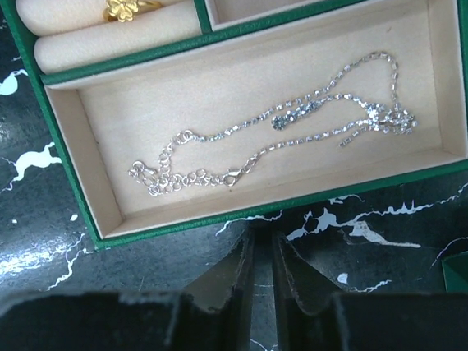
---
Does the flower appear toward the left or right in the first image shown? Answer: left
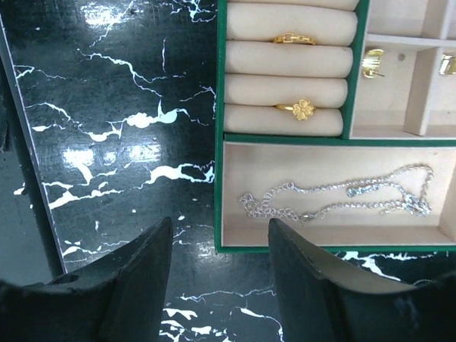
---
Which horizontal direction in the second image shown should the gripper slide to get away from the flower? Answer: left
